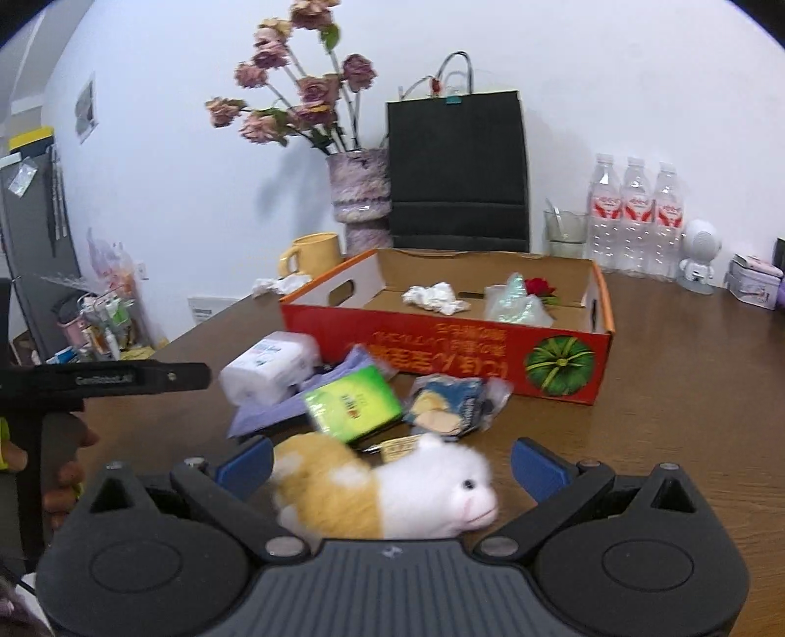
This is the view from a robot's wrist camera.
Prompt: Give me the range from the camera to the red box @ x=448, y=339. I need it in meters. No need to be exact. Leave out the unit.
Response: 0.31

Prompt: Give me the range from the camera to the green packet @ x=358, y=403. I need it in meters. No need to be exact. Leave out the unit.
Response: 0.28

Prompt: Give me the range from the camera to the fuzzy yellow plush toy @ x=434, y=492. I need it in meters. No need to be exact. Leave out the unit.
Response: 0.18

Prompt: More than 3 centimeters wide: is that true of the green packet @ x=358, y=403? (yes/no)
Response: Yes.

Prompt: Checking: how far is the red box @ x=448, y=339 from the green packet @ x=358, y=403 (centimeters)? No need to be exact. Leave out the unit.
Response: 10

